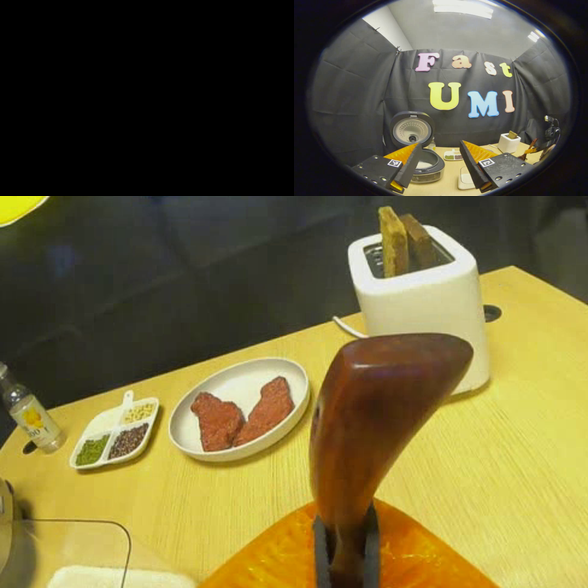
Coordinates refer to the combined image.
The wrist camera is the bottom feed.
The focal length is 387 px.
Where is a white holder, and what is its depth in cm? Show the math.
Pixel: (417, 302)
Edge pixels: (365, 322), (482, 303)
Apparent size = √((482 - 365)² + (322 - 303)²) = 119 px
Real size ≈ 10.8 cm
Depth = focal length × real size / apparent size = 387 × 10.8 / 119 = 35.1 cm
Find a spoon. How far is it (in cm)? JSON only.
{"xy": [375, 417], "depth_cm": 8.3}
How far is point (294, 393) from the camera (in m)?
0.484
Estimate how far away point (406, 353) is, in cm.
8.3
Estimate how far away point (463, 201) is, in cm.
67.3
